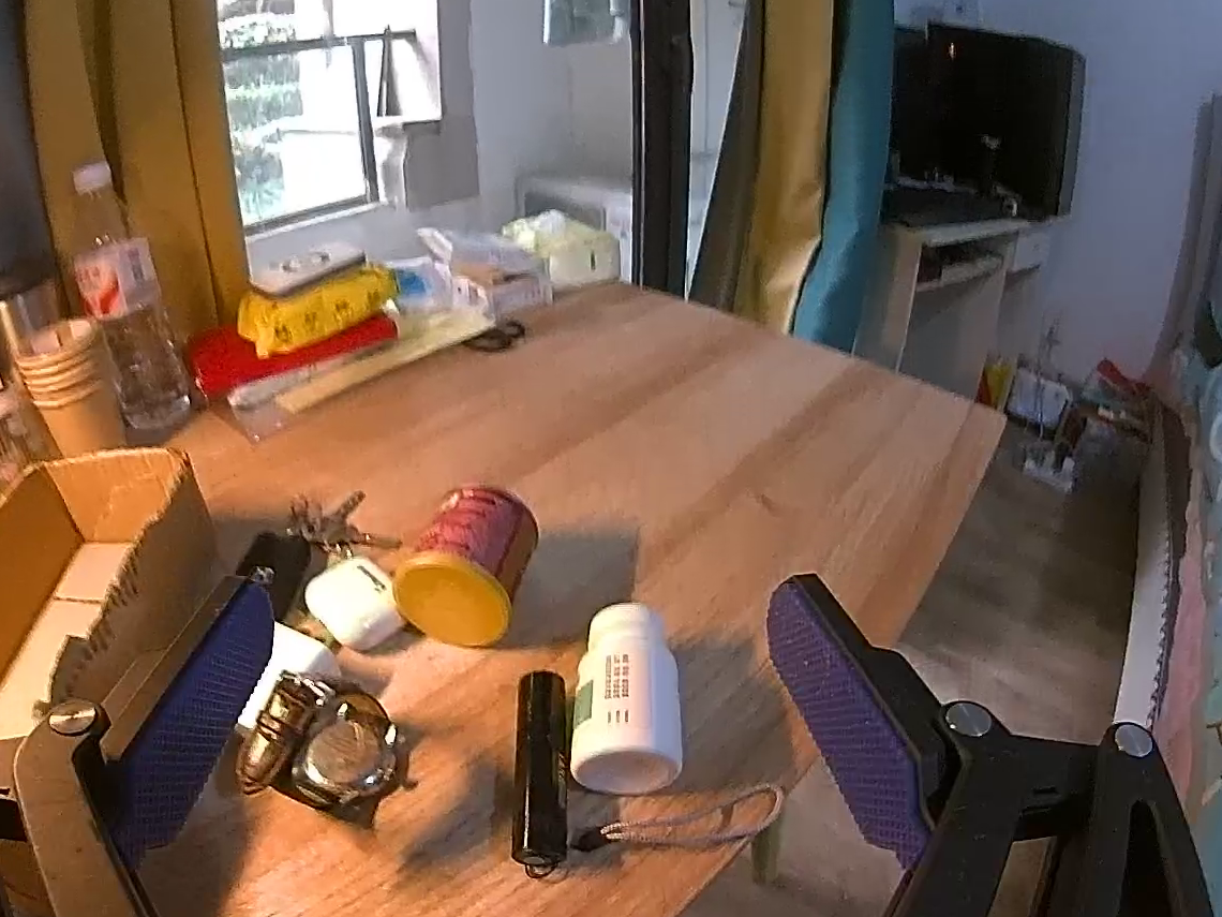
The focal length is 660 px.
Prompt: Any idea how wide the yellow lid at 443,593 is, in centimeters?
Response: 5.6 cm

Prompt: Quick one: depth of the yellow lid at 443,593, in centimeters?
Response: 28.9 cm

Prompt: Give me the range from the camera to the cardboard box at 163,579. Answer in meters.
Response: 0.288 m

